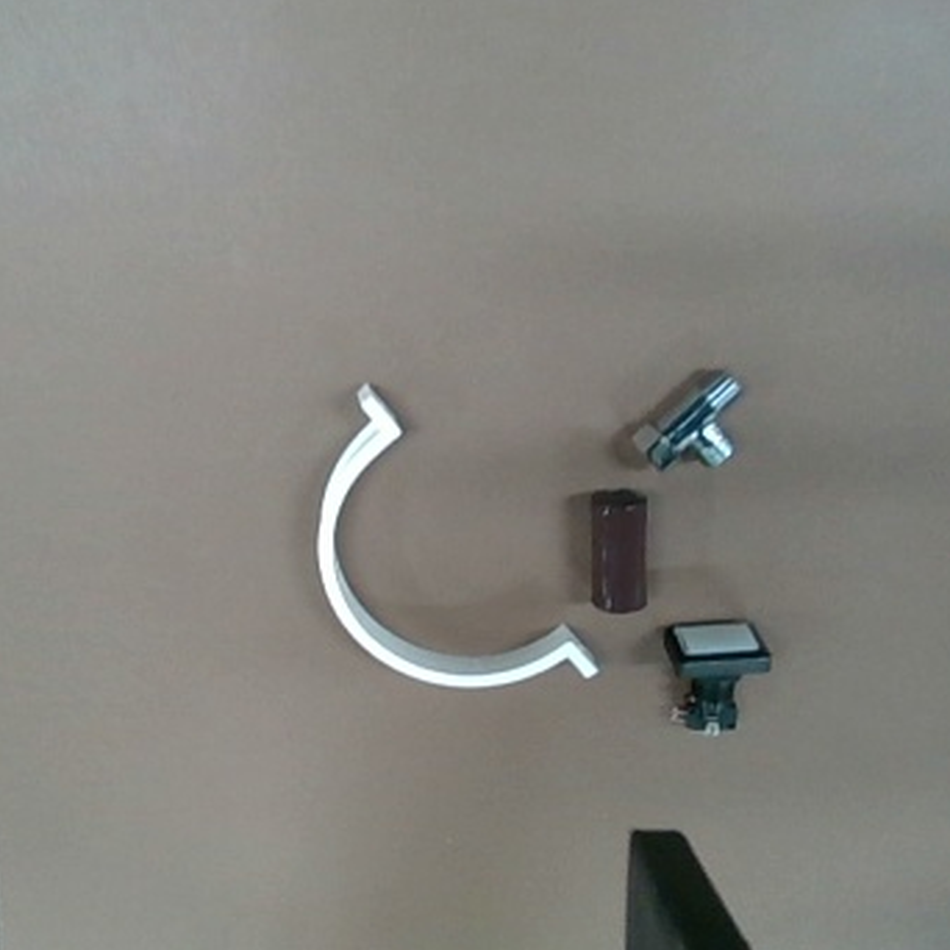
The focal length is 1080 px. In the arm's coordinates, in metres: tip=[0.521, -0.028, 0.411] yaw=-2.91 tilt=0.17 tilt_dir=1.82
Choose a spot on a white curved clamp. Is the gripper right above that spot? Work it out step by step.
White curved clamp: at (440, 668)
Going straight down, the gripper lands at: (355, 404)
Offset right in the picture ~ 0.043 m
Offset up in the picture ~ -0.146 m
Picture right, in the arm's axes = (cos(yaw), sin(yaw)) = (cos(-2.91), sin(-2.91)) = (-0.973, -0.230)
Picture up, in the arm's axes = (-sin(yaw), cos(yaw)) = (0.230, -0.973)
Move = offset right * picture right + offset up * picture up = 0.043 * (-0.973, -0.230) + (-0.146) * (0.230, -0.973) = (-0.075, 0.132) m
New position = tip + move = (0.521, -0.028) + (-0.075, 0.132) = (0.446, 0.104) m
Length of the move = sqrt((-0.075)**2 + 0.132**2) = 0.152 m
Lined up (within 0.02 m)? 0.152 >= 0.02, so no
